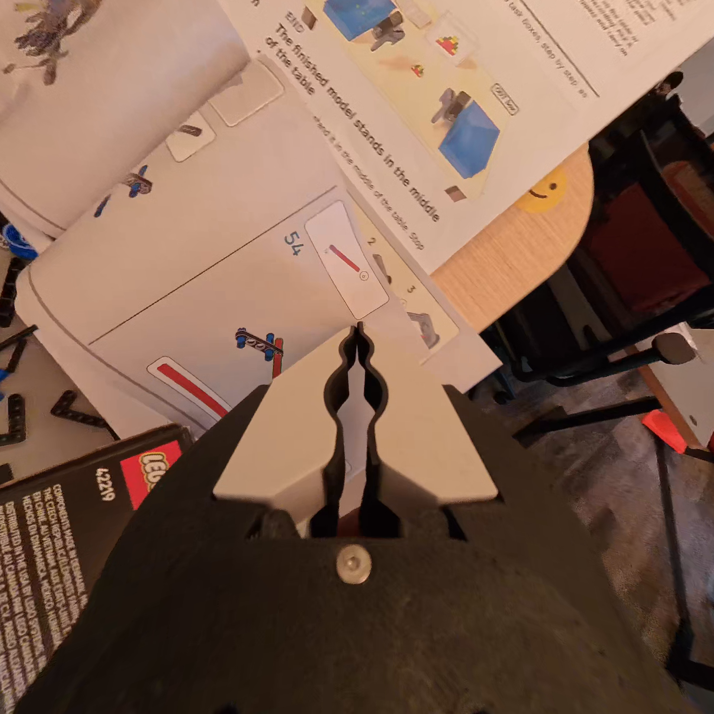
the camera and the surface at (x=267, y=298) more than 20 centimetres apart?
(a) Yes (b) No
b
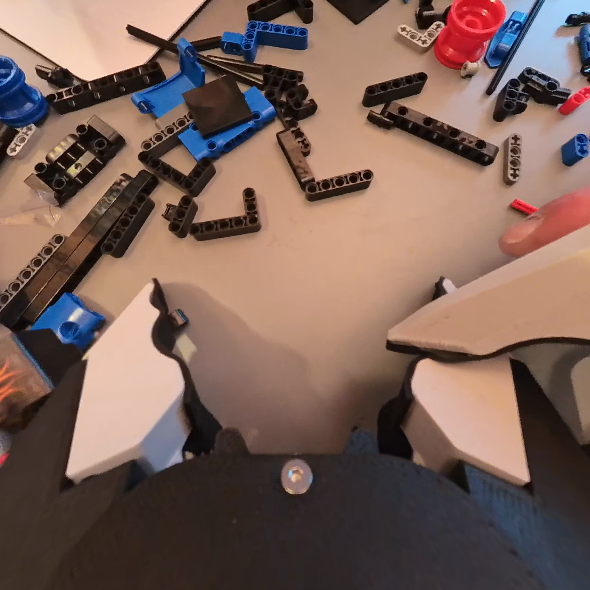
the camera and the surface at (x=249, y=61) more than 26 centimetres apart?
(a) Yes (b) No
b
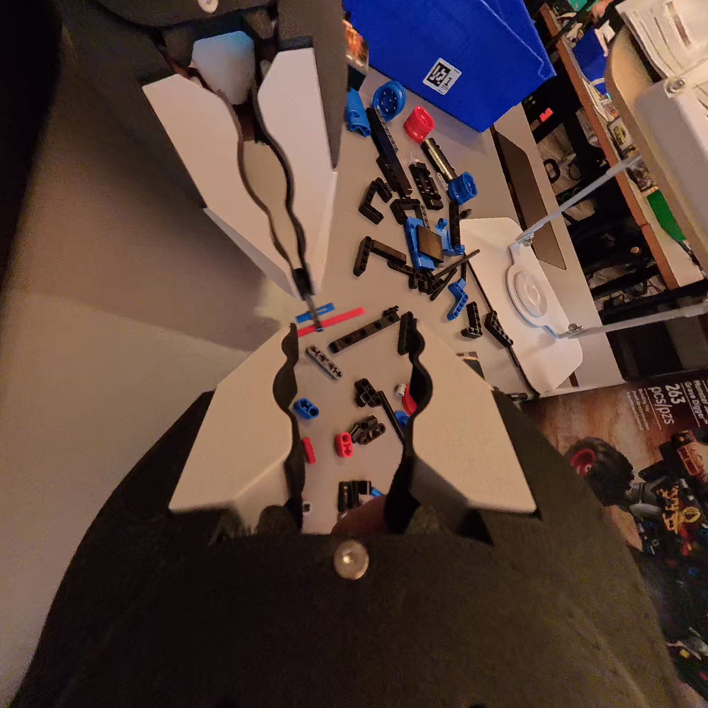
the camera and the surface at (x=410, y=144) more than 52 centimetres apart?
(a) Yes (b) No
b
